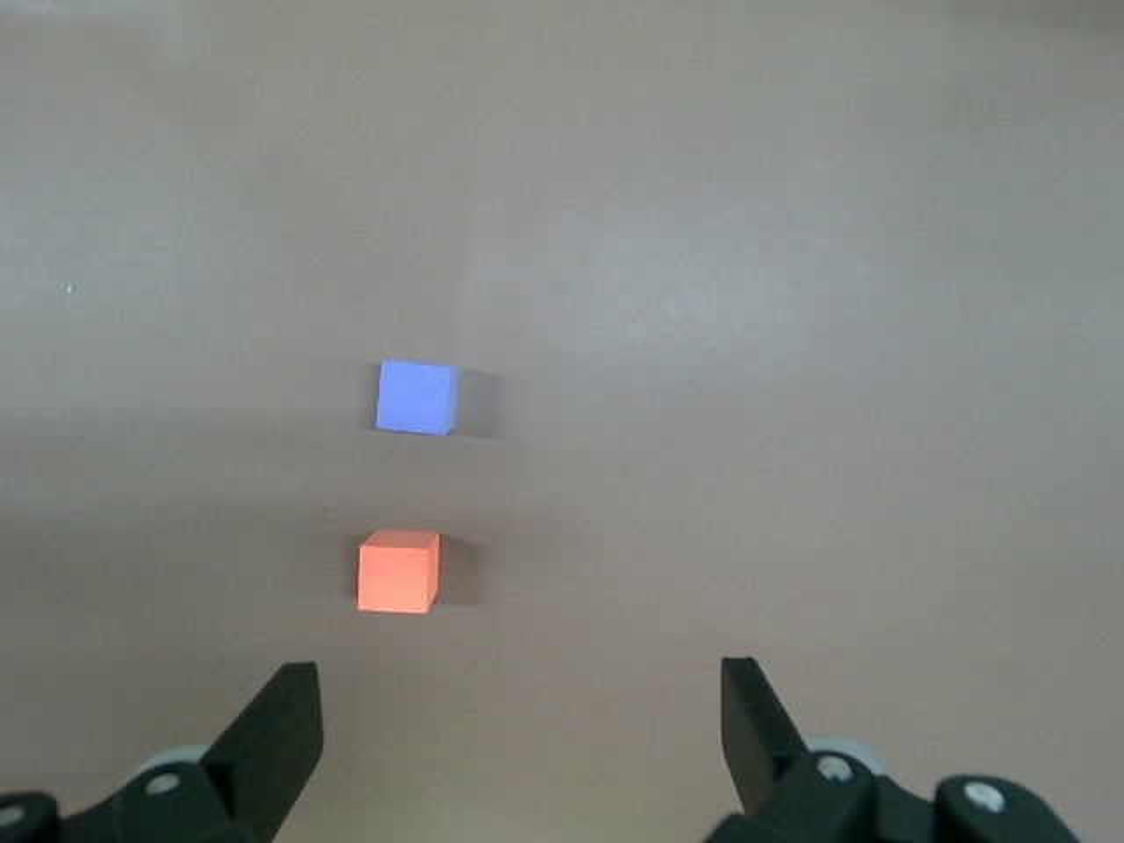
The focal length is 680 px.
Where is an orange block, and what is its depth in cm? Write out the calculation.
Position in the image: (396, 557)
Endpoints: (396, 612), (400, 531)
Span in the image = √((400 - 396)² + (612 - 531)²) = 81 px
Actual span ≈ 7.4 cm
Distance = focal length · actual span / span in the image = 680 · 7.4 / 81 = 62.1 cm
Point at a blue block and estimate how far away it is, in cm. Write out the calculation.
Position in the image: (415, 390)
Endpoints: (380, 394), (455, 401)
Span in the image = √((455 - 380)² + (401 - 394)²) = 75 px
Actual span ≈ 6.6 cm
Distance = focal length · actual span / span in the image = 680 · 6.6 / 75 = 59.8 cm
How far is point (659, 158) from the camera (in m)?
0.631
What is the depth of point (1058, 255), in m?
0.644
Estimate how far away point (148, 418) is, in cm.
65.6
